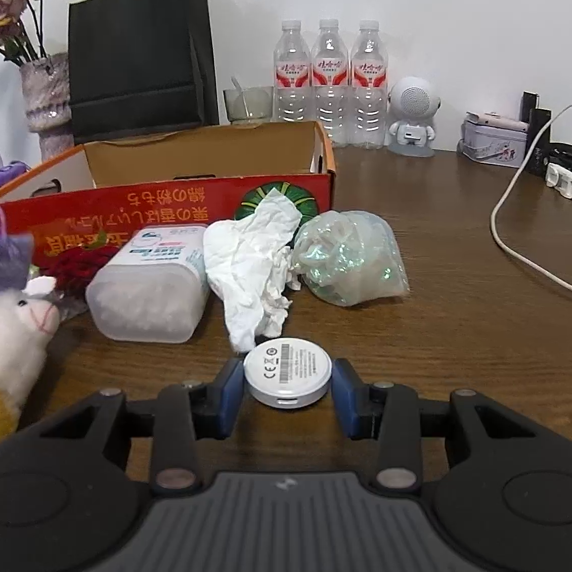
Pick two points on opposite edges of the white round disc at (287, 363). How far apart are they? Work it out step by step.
Real span ≈ 3.2 cm
Endpoints: (283, 338), (295, 409)
Span in pixels = √((295 - 283)² + (409 - 338)²) = 72 px
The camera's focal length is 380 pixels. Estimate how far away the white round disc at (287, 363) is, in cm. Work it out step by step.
Distance from the camera = focal length · real span / span in pixels = 380 · 3.2 / 72 = 16.9 cm
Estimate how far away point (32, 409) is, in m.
0.164
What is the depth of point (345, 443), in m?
0.154
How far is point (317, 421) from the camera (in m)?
0.159
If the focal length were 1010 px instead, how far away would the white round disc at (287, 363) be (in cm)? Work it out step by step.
Distance from the camera = focal length · real span / span in pixels = 1010 · 3.2 / 72 = 44.9 cm
